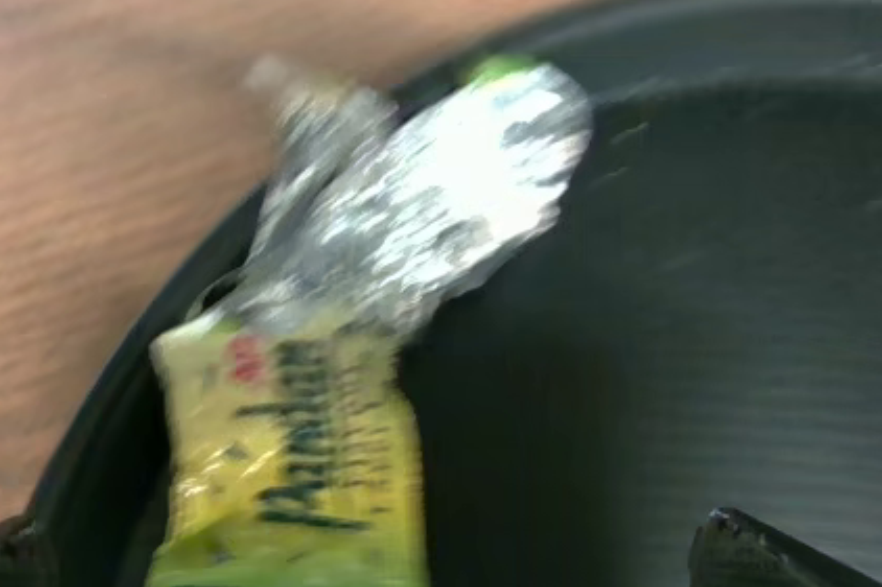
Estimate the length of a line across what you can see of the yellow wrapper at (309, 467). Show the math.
Actual size ≈ 4.7 cm
Edges: (174, 463), (419, 471)
Size in the image = √((419 - 174)² + (471 - 463)²) = 245 px
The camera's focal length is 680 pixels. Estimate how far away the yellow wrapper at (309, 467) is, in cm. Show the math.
Depth = focal length × actual size / size in the image = 680 × 4.7 / 245 = 13.0 cm
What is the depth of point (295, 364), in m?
0.134
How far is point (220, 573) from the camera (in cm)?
12.7
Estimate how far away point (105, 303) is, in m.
0.172
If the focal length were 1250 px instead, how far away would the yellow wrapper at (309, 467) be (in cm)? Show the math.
Depth = focal length × actual size / size in the image = 1250 × 4.7 / 245 = 24.0 cm
